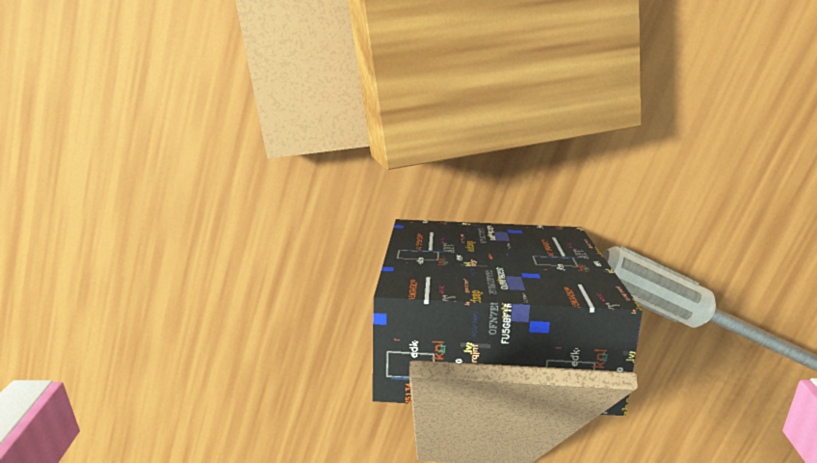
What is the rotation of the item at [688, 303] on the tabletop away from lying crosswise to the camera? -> approx. 25 deg
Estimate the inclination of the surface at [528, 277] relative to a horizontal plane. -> approx. 90 deg
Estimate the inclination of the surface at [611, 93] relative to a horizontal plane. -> approx. 16 deg
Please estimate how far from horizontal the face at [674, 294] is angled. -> approx. 7 deg
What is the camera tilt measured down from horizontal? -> approx. 72 deg
